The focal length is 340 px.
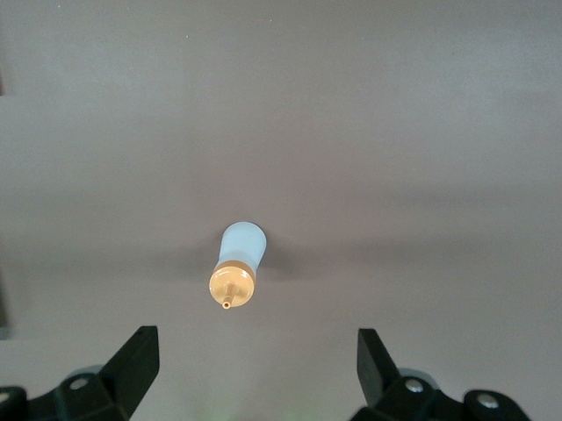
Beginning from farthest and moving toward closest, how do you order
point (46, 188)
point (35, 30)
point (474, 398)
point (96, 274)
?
point (96, 274) > point (46, 188) > point (35, 30) > point (474, 398)

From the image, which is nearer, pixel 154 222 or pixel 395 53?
pixel 395 53

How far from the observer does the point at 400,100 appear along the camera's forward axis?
0.49 meters

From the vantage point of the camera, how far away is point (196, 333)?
1.947ft

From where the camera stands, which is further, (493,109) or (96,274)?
(96,274)

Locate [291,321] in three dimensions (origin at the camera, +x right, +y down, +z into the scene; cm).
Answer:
(1.4, 19.0, 58.8)

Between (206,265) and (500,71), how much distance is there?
533 millimetres

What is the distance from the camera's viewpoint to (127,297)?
57.4cm

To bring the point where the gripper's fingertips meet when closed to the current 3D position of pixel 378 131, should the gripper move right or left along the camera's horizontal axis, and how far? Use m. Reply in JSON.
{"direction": "right", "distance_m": 0.152}

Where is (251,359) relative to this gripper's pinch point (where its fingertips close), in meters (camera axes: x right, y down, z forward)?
(-0.046, 0.205, 0.444)

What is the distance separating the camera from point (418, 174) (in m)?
0.52

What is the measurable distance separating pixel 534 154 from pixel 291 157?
0.37 meters

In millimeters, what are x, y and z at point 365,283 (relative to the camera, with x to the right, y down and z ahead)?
(139, 121, 570)

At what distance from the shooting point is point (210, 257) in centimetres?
55.6

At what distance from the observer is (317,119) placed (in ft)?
1.65

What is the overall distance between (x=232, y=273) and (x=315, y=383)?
0.36m

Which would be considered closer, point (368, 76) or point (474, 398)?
point (474, 398)

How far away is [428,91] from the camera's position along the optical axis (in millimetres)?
493

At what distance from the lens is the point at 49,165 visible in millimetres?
517

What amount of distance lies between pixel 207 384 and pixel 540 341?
606mm

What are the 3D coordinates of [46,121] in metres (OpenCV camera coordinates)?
(-0.353, -0.135, 0.501)

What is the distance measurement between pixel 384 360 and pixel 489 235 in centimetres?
52.6

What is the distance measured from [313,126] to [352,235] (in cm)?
18.3

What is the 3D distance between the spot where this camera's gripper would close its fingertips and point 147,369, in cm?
5.2

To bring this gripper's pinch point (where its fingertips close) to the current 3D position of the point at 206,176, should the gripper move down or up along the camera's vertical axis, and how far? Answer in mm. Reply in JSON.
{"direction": "up", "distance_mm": 114}

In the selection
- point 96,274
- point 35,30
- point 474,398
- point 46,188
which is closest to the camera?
point 474,398

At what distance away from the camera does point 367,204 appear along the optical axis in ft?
1.75
